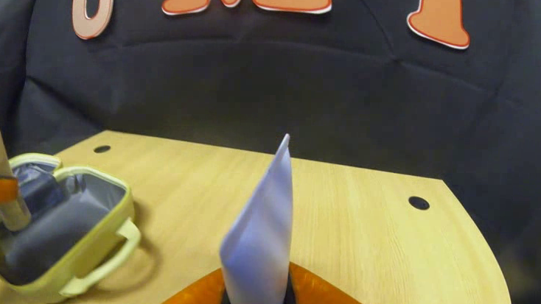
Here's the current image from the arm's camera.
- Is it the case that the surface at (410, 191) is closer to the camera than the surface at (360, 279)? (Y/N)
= N
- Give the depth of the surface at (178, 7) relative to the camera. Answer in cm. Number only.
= 38.9
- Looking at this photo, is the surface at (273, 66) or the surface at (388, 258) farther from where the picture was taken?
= surface at (273, 66)
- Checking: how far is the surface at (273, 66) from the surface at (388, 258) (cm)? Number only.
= 44.2
